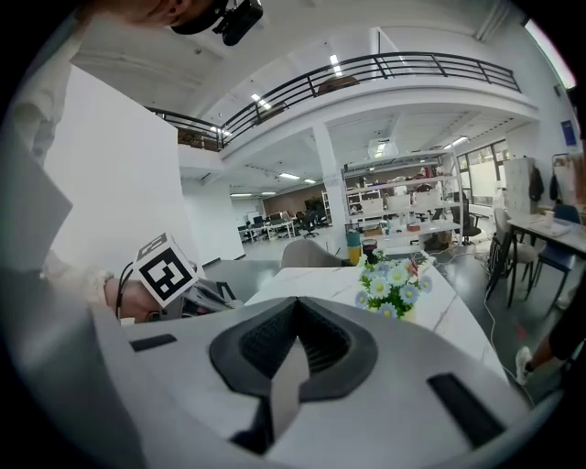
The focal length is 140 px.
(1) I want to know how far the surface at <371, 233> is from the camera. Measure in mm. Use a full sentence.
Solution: Measured from the camera, the surface at <371, 233> is 2215 millimeters away.
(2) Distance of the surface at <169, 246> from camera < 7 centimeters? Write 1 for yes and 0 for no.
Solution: 0
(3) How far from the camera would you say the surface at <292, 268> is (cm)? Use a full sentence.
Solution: In this image, the depth of the surface at <292, 268> is roughly 72.4 centimeters.
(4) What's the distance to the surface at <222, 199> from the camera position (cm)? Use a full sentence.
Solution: From the viewpoint of this photo, the surface at <222, 199> is 436.0 centimeters away.
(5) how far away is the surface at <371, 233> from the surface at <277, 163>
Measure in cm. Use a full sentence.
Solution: The actual distance between the surface at <277, 163> and the surface at <371, 233> is close to 347.7 centimeters.
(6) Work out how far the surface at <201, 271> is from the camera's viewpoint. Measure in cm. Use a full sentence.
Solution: From the viewpoint of this photo, the surface at <201, 271> is 106.3 centimeters away.
